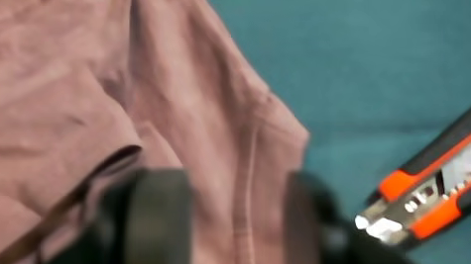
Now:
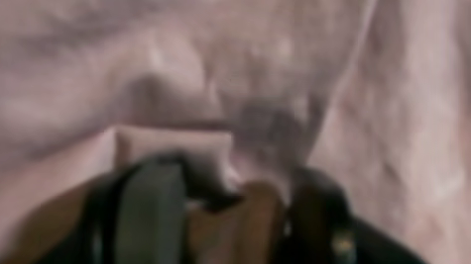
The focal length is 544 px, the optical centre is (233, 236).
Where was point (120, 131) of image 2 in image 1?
[40, 106]
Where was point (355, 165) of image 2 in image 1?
[143, 97]
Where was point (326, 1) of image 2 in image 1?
[116, 35]
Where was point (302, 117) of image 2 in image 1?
[115, 82]
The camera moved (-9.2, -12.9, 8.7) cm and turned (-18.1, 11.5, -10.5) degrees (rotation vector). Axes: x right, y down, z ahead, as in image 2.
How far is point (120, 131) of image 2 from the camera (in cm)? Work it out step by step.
In image 1: (40, 106)
Lens distortion: small
Corrected for the turn = (40, 106) rotated by (18.1, -11.5, 10.5) degrees = (-86, -181)
Shift in y = -181 - 131 = -312 px
Pixels from centre = -181 - 236 = -417 px
Depth = (focal length * move down - pixels from centre * move ahead) / shift = (544 * (-12.9) - (-417) * 8.7) / (-312) = (-7017.6 - (-3627.9)) / (-312) = -3389.7 / (-312) = 10.9 cm
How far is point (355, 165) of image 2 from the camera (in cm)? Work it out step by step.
In image 1: (143, 97)
Lens distortion: small
Corrected for the turn = (143, 97) rotated by (18.1, -11.5, 10.5) degrees = (52, -154)
Shift in y = -154 - 165 = -319 px
Pixels from centre = -154 - 236 = -390 px
Depth = (focal length * move down - pixels from centre * move ahead) / shift = (544 * (-12.9) - (-390) * 8.7) / (-319) = (-7017.6 - (-3393)) / (-319) = -3624.6 / (-319) = 11.4 cm
